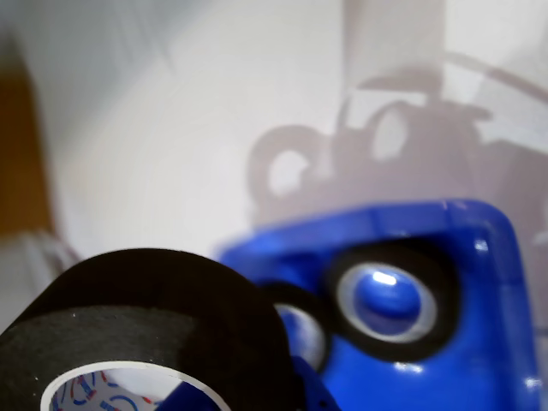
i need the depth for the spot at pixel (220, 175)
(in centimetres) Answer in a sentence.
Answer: The spot at pixel (220, 175) is at a depth of 23.1 centimetres.
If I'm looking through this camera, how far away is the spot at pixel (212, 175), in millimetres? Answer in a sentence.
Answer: The spot at pixel (212, 175) is at a depth of 236 millimetres.
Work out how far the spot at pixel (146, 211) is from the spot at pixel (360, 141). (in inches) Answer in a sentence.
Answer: distance from the spot at pixel (146, 211) to the spot at pixel (360, 141) is roughly 8.6 inches
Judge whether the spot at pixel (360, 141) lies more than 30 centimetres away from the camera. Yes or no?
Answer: no
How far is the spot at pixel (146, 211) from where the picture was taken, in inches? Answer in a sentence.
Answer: The spot at pixel (146, 211) sits 11.6 inches from the camera.
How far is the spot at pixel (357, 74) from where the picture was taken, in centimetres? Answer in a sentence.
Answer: The camera sees the spot at pixel (357, 74) at a depth of 16.0 centimetres.
